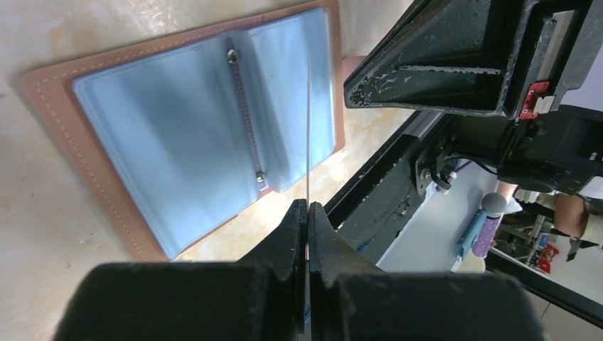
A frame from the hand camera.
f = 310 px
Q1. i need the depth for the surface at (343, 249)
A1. 8.8 cm

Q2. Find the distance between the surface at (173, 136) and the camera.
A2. 13.9 cm

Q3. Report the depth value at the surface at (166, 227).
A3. 15.1 cm

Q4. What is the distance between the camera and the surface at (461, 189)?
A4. 54.8 cm

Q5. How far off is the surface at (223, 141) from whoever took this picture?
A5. 15.9 cm

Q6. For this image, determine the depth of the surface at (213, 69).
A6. 14.2 cm

